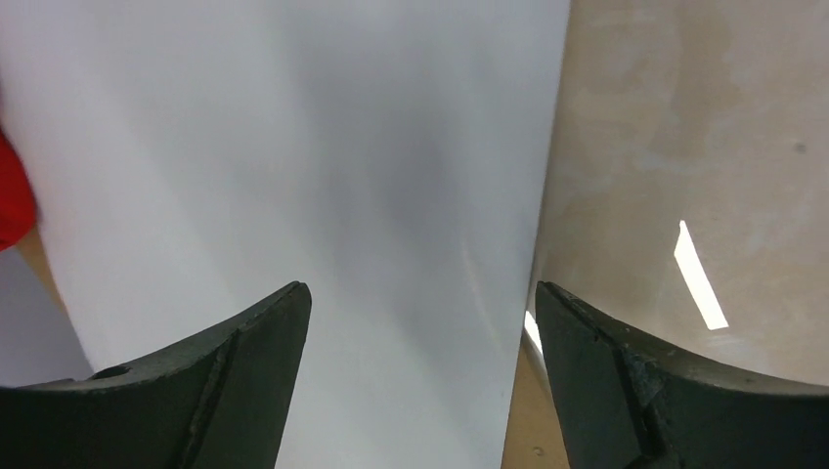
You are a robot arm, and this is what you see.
fingers to the red cloth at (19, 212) forward along the gripper's pointing direction (millimeters): 86
the red cloth left/right of gripper: left
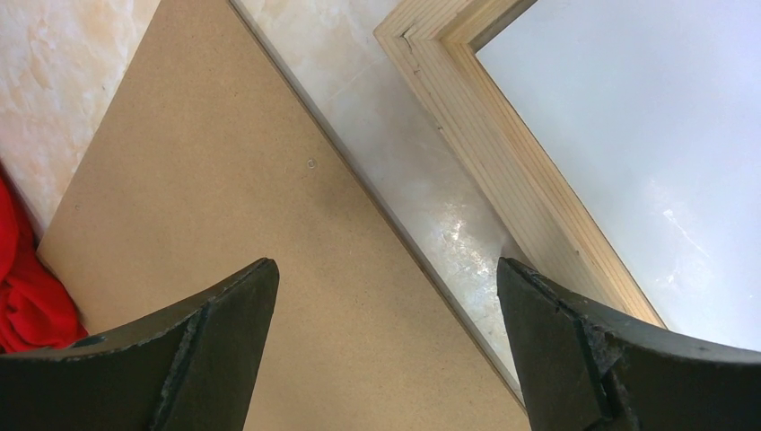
fingers to the red cloth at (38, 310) forward along the gripper's pointing direction (millimeters): 50
the red cloth left/right of gripper: left
